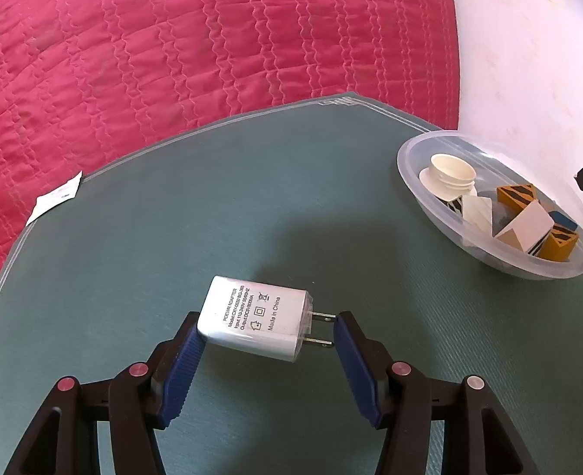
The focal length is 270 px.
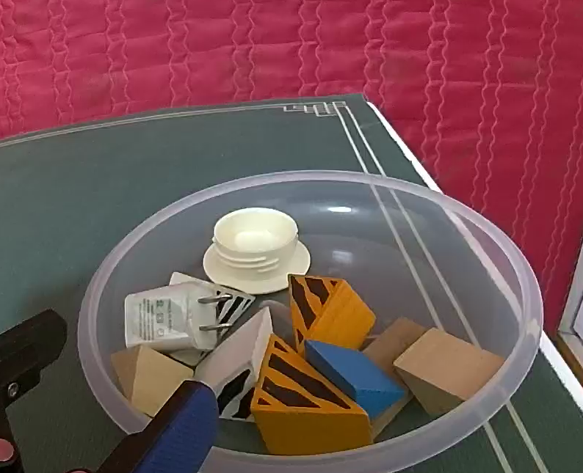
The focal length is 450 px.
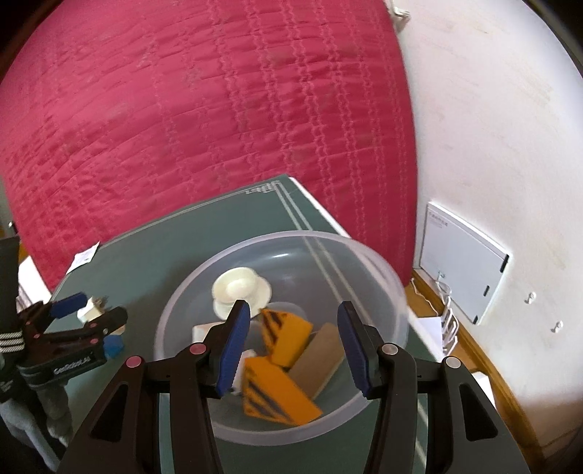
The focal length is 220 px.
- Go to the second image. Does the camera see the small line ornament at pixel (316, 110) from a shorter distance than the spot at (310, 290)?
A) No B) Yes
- A
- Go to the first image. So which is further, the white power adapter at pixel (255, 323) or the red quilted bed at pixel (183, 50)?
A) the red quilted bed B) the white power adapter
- A
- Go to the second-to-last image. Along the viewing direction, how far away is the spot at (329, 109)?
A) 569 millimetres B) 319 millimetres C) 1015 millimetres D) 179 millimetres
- A
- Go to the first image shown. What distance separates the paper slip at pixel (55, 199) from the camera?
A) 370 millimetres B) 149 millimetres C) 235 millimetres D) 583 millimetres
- A
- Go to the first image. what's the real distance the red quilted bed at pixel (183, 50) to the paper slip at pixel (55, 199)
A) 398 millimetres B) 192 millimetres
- A
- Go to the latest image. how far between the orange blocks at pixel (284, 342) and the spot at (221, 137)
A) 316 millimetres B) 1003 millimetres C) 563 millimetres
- C
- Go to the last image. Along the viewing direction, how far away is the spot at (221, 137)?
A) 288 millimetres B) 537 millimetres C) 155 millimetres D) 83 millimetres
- B
